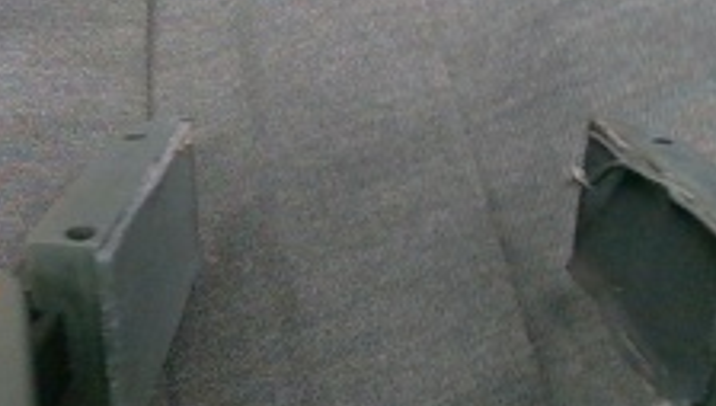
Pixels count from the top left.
So how far away from us is point (375, 401) in this picture?
A: 4.1 in
B: 2.5 in
-> A
Tell me the distance from the viewpoint to point (209, 250).
A: 1.3 in
B: 4.4 in
C: 0.7 in
D: 2.4 in
-> B
how far is it point (375, 401) to point (65, 14)
A: 1.5 in
B: 2.3 in
C: 5.4 in
D: 3.5 in
-> D
Looking at this photo, what's the depth of point (228, 171)?
A: 3.3 in
B: 4.6 in
C: 2.3 in
D: 6.6 in
-> B
How far does point (544, 81) lie from the point of view of this shot?
A: 5.1 in
B: 16.8 in
C: 2.8 in
D: 9.3 in
-> A
Quick one: depth of point (417, 369)?
A: 39.7 in
B: 8.9 in
C: 18.8 in
D: 4.2 in
-> D
Depth of point (519, 148) from the viewer?
A: 12.3 in
B: 7.8 in
C: 4.9 in
-> C
